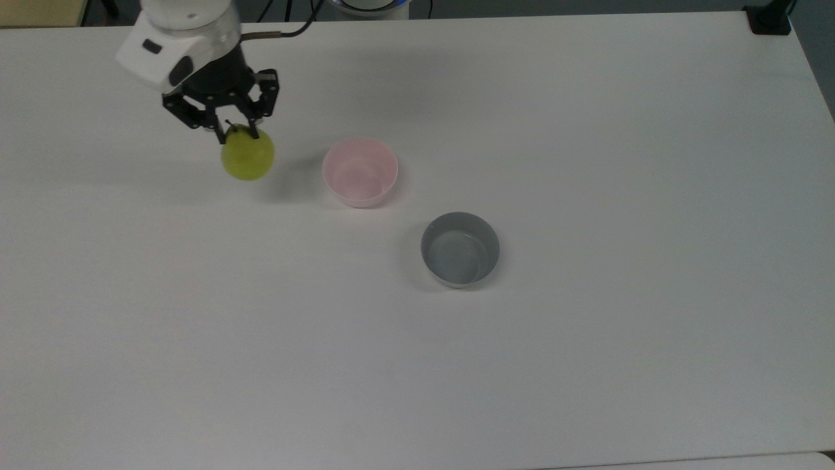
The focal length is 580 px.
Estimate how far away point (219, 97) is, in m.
0.695
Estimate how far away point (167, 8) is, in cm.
54.0
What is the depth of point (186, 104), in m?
0.713
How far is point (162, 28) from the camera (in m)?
0.561
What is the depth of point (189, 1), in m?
0.537
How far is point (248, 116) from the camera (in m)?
0.737
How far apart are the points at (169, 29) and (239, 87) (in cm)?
13.5
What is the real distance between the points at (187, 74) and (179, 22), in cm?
5.2
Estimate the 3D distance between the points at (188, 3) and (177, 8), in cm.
1.2
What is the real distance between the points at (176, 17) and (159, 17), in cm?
1.8
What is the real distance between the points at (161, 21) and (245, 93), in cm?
15.6
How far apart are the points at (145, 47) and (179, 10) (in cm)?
5.7
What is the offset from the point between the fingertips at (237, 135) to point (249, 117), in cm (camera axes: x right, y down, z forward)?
2.9, -1.5, -4.5
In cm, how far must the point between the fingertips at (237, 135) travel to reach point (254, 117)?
5.7
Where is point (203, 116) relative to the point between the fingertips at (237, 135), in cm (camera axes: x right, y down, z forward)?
-2.7, -1.5, -5.2
